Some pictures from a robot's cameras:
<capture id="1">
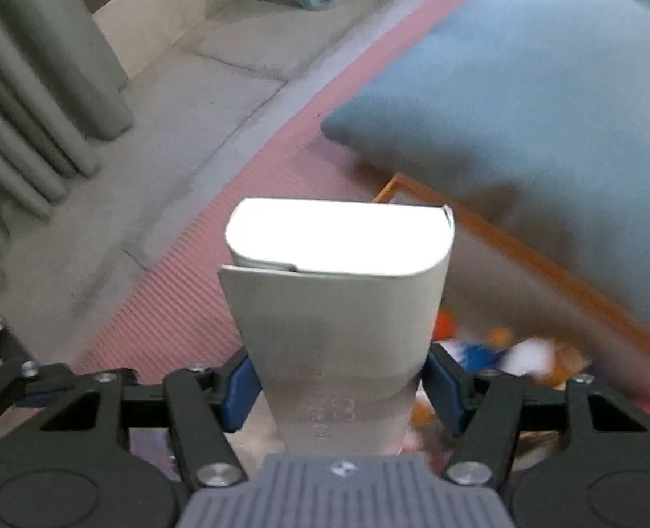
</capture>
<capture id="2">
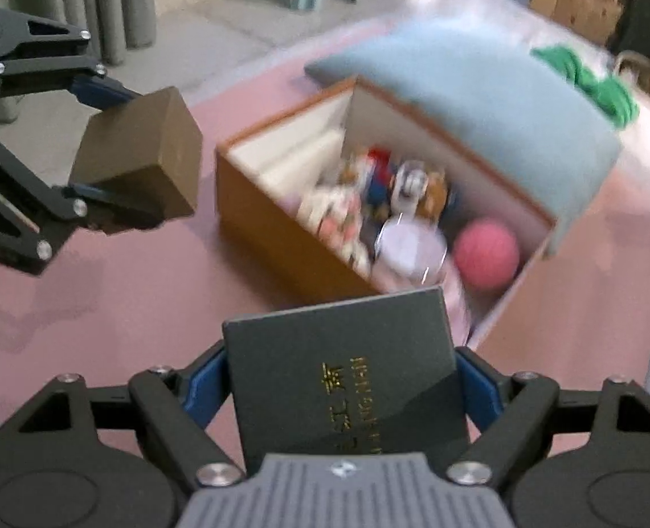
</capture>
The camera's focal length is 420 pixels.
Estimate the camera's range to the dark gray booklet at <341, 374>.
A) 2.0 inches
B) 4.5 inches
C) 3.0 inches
B)

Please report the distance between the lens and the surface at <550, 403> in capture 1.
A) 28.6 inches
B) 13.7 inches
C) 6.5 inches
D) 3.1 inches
D)

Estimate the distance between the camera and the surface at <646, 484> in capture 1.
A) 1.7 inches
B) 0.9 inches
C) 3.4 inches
A)

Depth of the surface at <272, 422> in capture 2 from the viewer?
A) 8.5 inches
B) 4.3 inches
B)

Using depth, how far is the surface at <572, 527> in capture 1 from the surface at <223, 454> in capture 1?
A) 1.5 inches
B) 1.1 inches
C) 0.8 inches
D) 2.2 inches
D)

